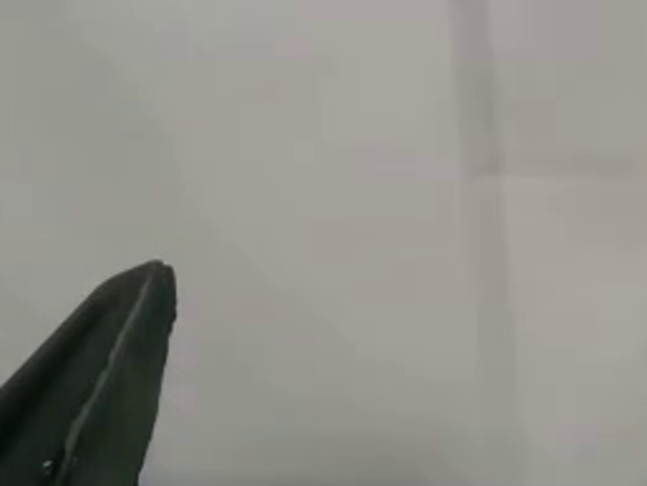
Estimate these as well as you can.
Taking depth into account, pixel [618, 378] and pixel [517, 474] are 18 cm apart.
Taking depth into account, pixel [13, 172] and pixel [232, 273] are 15 cm apart.
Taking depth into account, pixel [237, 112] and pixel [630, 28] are 22 cm apart.
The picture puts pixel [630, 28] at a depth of 39 cm.
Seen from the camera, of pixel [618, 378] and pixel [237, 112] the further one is pixel [618, 378].
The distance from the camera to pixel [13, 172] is 55 cm.
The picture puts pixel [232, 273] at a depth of 59 cm.
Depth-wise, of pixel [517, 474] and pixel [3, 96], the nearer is pixel [3, 96].
